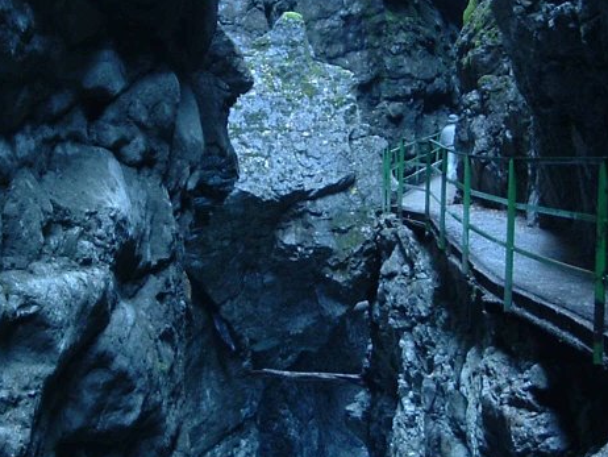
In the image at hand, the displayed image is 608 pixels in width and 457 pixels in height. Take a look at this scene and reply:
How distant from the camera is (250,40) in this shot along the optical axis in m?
16.9

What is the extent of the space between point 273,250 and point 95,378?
984cm

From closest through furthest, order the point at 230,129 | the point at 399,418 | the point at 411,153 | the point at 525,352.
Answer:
1. the point at 525,352
2. the point at 399,418
3. the point at 230,129
4. the point at 411,153

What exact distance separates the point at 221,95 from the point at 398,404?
507 cm

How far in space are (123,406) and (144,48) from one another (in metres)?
3.43

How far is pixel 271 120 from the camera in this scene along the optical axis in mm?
15706

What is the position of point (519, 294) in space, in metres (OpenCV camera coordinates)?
(1.67, 0.50, 6.14)

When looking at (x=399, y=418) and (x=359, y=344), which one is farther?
(x=359, y=344)

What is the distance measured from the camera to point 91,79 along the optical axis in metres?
6.38

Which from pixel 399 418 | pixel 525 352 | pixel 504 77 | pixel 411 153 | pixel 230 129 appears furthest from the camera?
pixel 411 153

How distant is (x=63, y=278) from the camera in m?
5.16

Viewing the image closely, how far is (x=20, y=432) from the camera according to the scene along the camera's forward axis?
455 cm

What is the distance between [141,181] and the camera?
6.97 metres

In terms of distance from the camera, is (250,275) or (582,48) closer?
(582,48)

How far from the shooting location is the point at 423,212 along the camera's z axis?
1122 cm

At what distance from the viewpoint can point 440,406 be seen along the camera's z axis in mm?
8743

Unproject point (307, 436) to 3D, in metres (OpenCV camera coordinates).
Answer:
(0.04, 5.08, 19.14)

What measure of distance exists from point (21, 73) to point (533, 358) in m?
4.29

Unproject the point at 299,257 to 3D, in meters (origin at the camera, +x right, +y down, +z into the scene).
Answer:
(-0.12, 0.56, 15.32)

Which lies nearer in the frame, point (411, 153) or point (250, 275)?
point (250, 275)

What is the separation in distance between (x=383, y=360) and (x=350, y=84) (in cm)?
694

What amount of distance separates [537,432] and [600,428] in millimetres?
687

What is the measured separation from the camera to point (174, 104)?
743 cm
